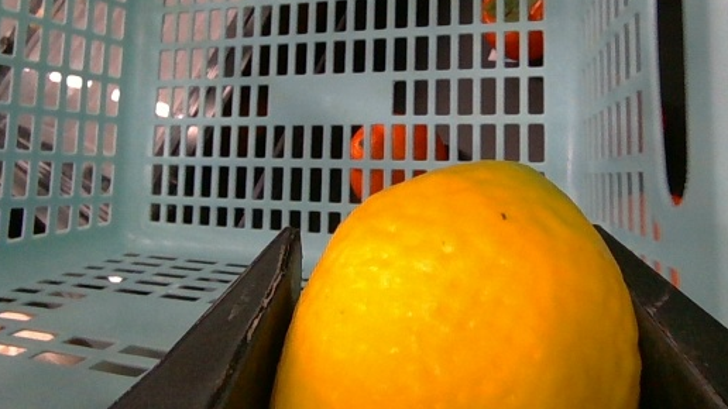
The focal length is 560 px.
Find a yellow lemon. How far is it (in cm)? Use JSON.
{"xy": [460, 313], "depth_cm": 6.4}
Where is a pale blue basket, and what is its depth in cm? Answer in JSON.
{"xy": [363, 59], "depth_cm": 37.2}
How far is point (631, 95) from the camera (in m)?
0.213
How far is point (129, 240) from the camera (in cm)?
39.4
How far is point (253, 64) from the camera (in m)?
0.388
